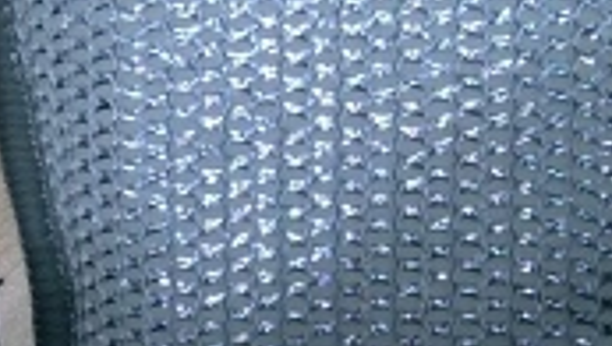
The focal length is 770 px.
| distance between the point at (373, 280) and the point at (114, 195) (cm) | 3.4 |
| measured depth of the point at (37, 238) (cm) | 8.5 |
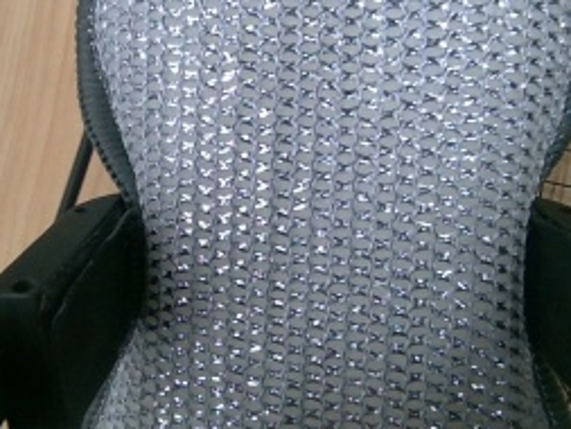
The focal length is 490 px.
| distance between the point at (330, 41) and the point at (199, 195) (cm) | 3.3 |
| measured depth of the point at (199, 195) (cm) | 8.2 |
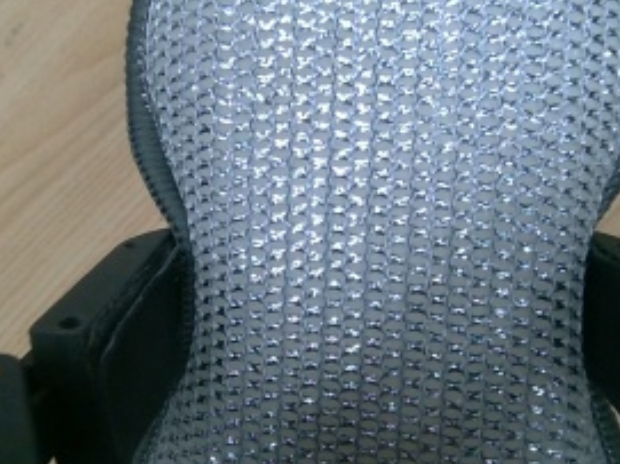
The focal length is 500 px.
| distance between the point at (561, 3) and the point at (529, 145) (cm) | 2.3 |
| measured depth of the point at (422, 115) (cm) | 7.9 |
